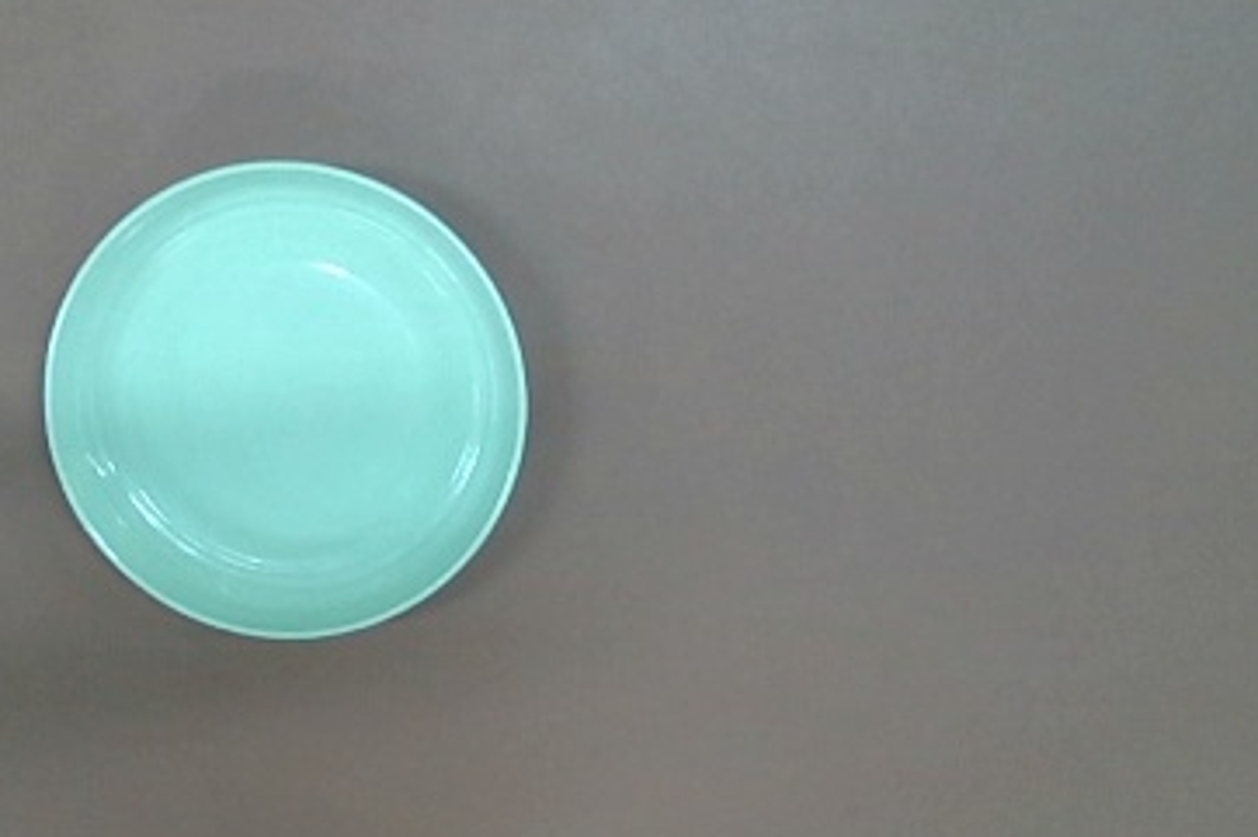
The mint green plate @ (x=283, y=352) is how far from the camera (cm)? 56.9 cm
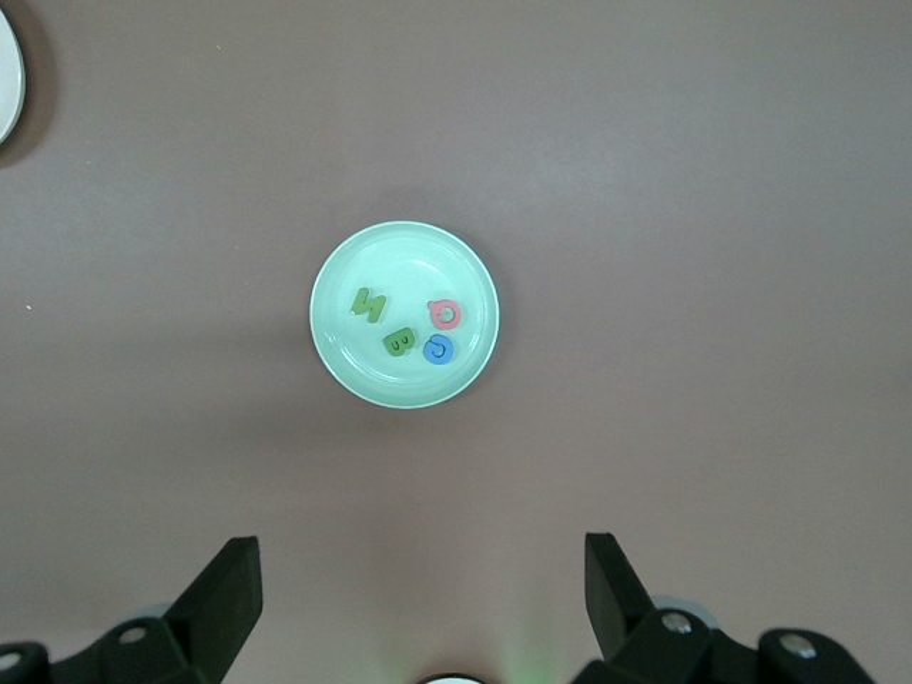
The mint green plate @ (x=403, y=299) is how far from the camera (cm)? 59.5 cm
